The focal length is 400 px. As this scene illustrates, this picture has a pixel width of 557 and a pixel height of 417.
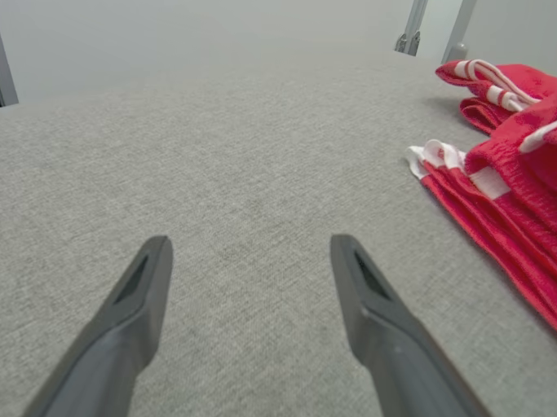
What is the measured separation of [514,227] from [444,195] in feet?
0.130

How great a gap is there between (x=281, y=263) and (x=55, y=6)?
54.5 cm

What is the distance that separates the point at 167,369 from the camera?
12.2cm

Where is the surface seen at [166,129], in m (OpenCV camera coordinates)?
(-0.070, -0.049, 0.250)

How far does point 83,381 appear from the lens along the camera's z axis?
0.063 m

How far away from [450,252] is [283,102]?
0.574 feet

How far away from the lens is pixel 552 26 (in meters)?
0.795

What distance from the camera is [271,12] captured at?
767 millimetres

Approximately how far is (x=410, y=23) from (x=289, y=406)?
3.719 ft

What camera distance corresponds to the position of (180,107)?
0.933 feet

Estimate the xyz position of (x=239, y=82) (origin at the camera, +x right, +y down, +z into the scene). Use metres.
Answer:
(-0.034, -0.108, 0.347)

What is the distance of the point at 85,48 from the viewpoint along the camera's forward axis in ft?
1.873

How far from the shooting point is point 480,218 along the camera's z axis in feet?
0.656

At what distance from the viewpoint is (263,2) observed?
0.742 metres

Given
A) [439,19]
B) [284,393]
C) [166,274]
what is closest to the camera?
[166,274]

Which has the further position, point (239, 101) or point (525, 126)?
point (239, 101)

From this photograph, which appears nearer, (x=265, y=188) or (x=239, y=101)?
(x=265, y=188)

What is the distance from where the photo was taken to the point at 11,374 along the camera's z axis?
0.372 feet

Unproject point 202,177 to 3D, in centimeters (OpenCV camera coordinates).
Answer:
(-3.9, -1.6, 20.8)

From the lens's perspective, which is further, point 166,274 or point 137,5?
point 137,5

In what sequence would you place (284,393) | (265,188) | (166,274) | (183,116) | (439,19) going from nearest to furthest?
1. (166,274)
2. (284,393)
3. (265,188)
4. (183,116)
5. (439,19)

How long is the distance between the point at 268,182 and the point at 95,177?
8.8 centimetres

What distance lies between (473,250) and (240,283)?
11.5cm
